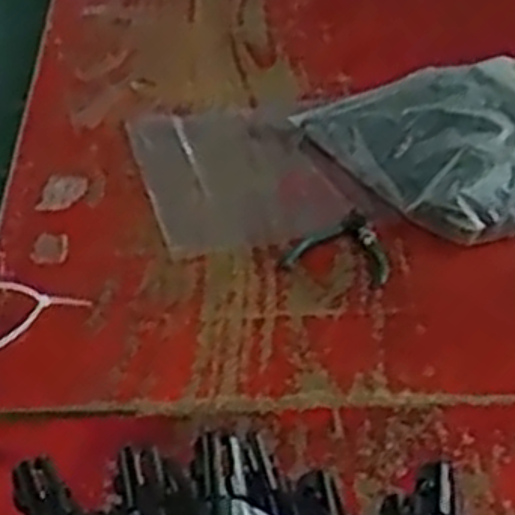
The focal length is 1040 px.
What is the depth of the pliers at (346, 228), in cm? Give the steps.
Edges: (285, 253), (389, 276)
Physical span parallel to the image plane ≈ 10.1 cm
Span in pixels = √((389 - 285)² + (276 - 253)²) = 107 px
Distance = focal length × physical span / span in pixels = 1040 × 10.1 / 107 = 98.2 cm
